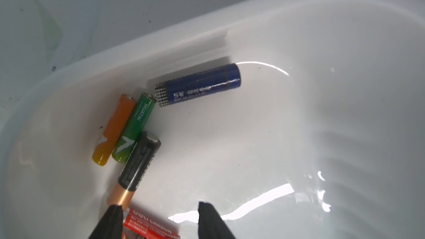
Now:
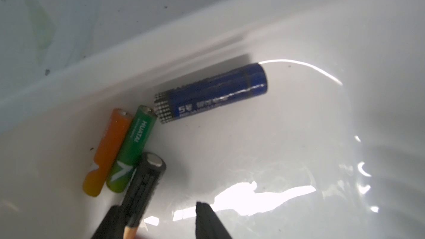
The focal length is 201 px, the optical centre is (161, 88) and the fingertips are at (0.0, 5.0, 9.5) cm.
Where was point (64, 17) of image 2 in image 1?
[70, 26]
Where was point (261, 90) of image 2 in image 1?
[236, 84]
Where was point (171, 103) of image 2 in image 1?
[168, 90]
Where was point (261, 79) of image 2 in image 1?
[236, 75]
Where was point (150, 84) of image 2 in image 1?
[150, 76]
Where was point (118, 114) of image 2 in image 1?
[125, 98]
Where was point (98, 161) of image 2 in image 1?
[107, 135]
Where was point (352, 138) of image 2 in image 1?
[305, 125]
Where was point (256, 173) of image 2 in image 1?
[232, 152]
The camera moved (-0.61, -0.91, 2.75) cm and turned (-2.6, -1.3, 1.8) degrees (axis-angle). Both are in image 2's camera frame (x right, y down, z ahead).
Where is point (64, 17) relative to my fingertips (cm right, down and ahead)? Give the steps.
In image 1: (70, 26)
Lens distortion: small
With the camera's turn undone = (70, 26) rotated by (2.6, 1.3, -1.8) degrees = (72, 19)
Shift in x = 72 − 64 = 8 px, too small to triangulate
Depth by eye ≈ 9.8 cm
Right of the camera ≈ -4.8 cm
Down from the camera ≈ -3.3 cm
Offset = (right, down, depth) − fingertips = (-4.8, -3.3, 9.8) − (0.0, 5.0, 9.5) = (-4.8, -8.3, 0.3) cm
Would the fingertips close on that exact spot? no
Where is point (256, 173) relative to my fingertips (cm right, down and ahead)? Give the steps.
In image 1: (232, 152)
Lens distortion: small
With the camera's turn undone = (232, 152) rotated by (2.6, 1.3, -1.8) degrees = (238, 140)
Shift in y = 140 − 173 = -33 px
Pixels from centre = 140 − 88 = 52 px
Depth = (focal length × move down − pixels from centre × move ahead) / shift = (201 × (-0.91) − 52 × 2.75) / (-33) = (-182.91 − 143) / (-33) = -325.91 / (-33) = 9.9 cm
Right of the camera ≈ 4.7 cm
Down from the camera ≈ 3.9 cm
Offset = (right, down, depth) − fingertips = (4.7, 3.9, 9.9) − (0.0, 5.0, 9.5) = (4.7, -1.1, 0.4) cm
Would the fingertips close on that exact spot? maybe
